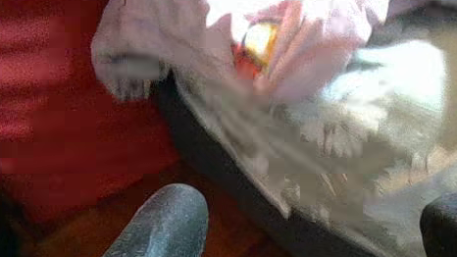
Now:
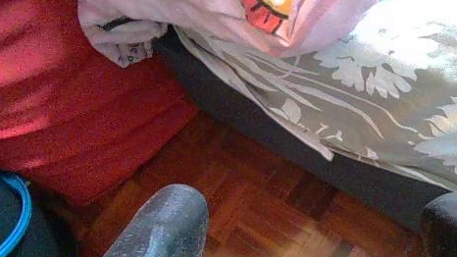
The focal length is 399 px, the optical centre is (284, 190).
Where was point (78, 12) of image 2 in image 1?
[92, 42]
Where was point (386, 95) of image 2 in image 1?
[342, 153]
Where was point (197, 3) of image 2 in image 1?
[196, 46]
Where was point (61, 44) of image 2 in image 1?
[67, 66]
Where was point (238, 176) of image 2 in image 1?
hidden
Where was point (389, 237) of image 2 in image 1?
out of view
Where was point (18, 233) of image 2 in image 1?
out of view
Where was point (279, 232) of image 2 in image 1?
out of view
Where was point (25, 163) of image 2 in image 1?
out of view
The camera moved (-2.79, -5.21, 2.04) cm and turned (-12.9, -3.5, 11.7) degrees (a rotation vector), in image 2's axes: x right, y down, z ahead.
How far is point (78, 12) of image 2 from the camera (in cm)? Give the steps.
Same point in image 1: (92, 42)
Lens distortion: small
Corrected for the turn = (92, 42) rotated by (12.9, 3.5, -11.7) degrees = (66, -19)
Shift in y = -19 − 12 = -31 px
Pixels from centre = -19 − 190 = -209 px
Depth = (focal length × move down − pixels from centre × move ahead) ÷ shift = (399 × (-5.21) − (-209) × 2.04) ÷ (-31) = (-2078.79 − (-426.36)) ÷ (-31) = -1652.43 ÷ (-31) = 53.3 cm
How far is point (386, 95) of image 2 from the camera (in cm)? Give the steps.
Same point in image 1: (342, 153)
Lens distortion: small
Corrected for the turn = (342, 153) rotated by (12.9, 3.5, -11.7) degrees = (352, 44)
Shift in y = 44 − 95 = -51 px
Pixels from centre = 44 − 190 = -146 px
Depth = (focal length × move down − pixels from centre × move ahead) ÷ shift = (399 × (-5.21) − (-146) × 2.04) ÷ (-51) = (-2078.79 − (-297.84)) ÷ (-51) = -1780.95 ÷ (-51) = 34.9 cm
